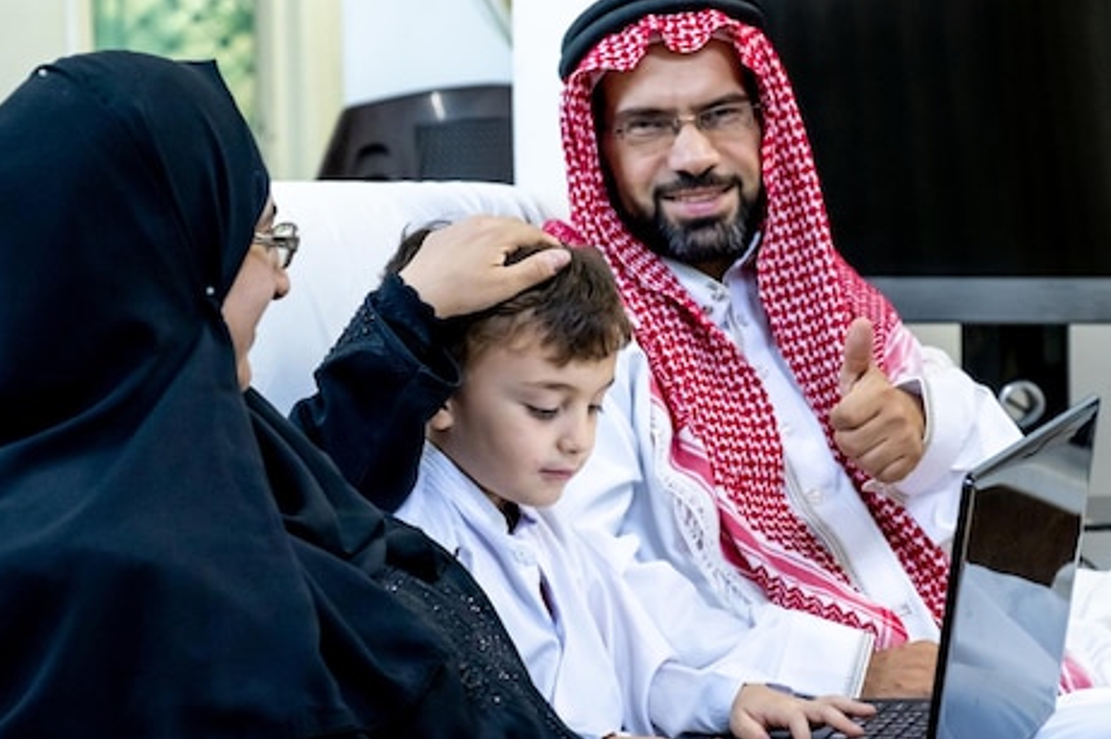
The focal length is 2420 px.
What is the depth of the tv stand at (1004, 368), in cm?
424.6
